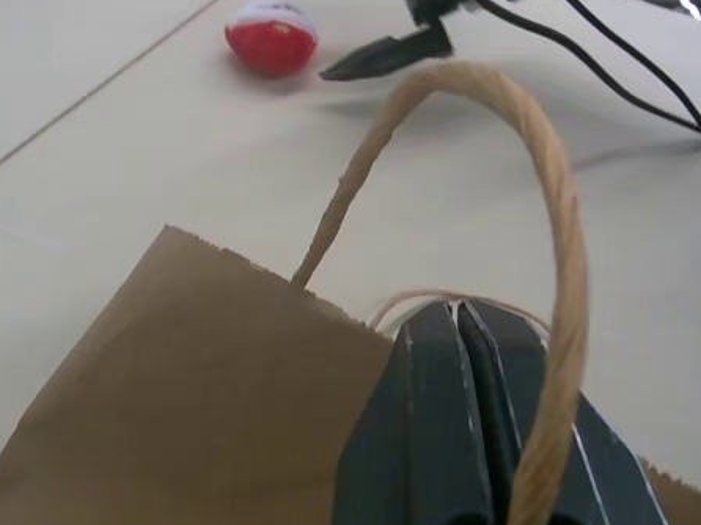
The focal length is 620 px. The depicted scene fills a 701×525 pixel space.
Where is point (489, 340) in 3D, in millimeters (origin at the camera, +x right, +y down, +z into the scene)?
(17, 9, 74)

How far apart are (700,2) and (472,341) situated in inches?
15.58

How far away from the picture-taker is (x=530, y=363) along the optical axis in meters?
0.07

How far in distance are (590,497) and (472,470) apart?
1.1 centimetres

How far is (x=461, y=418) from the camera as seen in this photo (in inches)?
2.49

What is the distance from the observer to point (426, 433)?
0.202 feet

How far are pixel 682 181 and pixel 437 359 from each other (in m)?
0.41

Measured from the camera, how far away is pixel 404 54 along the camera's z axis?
408 mm

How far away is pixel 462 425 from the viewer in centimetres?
6.2

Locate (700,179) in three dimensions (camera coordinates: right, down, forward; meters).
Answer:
(0.243, -0.058, 0.417)

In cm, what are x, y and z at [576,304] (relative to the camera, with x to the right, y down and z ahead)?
(2.3, 0.4, 6.1)

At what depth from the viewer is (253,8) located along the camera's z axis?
1.388ft

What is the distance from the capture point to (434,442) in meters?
0.06

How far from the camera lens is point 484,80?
2.75 inches

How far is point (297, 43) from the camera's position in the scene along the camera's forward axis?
16.34 inches
